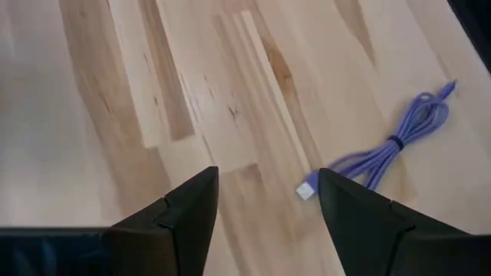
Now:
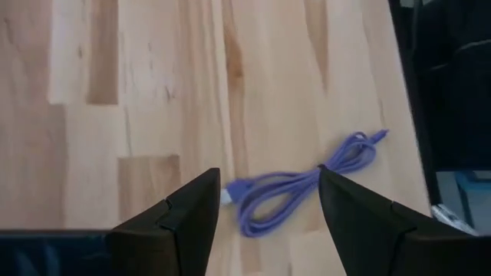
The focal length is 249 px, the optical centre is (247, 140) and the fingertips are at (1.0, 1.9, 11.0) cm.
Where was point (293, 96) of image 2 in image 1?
[343, 80]
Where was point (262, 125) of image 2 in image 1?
[322, 115]
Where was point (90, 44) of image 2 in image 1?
[161, 90]
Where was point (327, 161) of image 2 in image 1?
[397, 131]
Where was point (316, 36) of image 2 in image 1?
[349, 15]
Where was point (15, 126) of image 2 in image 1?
[129, 174]
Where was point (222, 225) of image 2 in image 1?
[312, 215]
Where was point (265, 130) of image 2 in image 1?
[325, 119]
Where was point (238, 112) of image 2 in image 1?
[296, 110]
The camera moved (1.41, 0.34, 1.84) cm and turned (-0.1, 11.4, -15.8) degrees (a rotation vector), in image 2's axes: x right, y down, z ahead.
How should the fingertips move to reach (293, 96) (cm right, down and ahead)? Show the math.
In image 1: (343, 80)
Lens distortion: small
With the camera's turn undone = (343, 80) rotated by (0.1, -11.4, 15.8) degrees = (302, 103)
Parallax in x = 302 - 293 = 9 px, too small to triangulate
Estimated depth ≈ 24.9 cm
Right of the camera = (x - centre x) × depth / focal length = (293 - 247) × 24.9 / 249 = 4.6 cm
Down from the camera = (y - centre y) × depth / focal length = (96 - 140) × 24.9 / 249 = -4.4 cm
From the fingertips = (right, down, depth) - fingertips = (4.6, -4.4, 24.9) - (1.0, 1.9, 11.0) = (3.6, -6.3, 13.9) cm
Is that point where the fingertips would close? no
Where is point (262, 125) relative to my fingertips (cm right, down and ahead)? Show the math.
In image 1: (322, 115)
Lens distortion: small
With the camera's turn undone = (322, 115) rotated by (0.1, -11.4, 15.8) degrees = (275, 129)
Parallax in x = 275 - 262 = 13 px
Pixels from centre = 275 - 247 = 28 px
Depth = (focal length × move right - pixels from centre × move ahead) / parallax = (249 × 1.41 - 28 × 1.84) / 13 = (351.09 - 51.52) / 13 = 299.57 / 13 = 23.0 cm
Right of the camera = (x - centre x) × depth / focal length = (262 - 247) × 23.0 / 249 = 1.4 cm
Down from the camera = (y - centre y) × depth / focal length = (125 - 140) × 23.0 / 249 = -1.4 cm
From the fingertips = (right, down, depth) - fingertips = (1.4, -1.4, 23.0) - (1.0, 1.9, 11.0) = (0.4, -3.3, 12.0) cm
Is that point where the fingertips would close? no
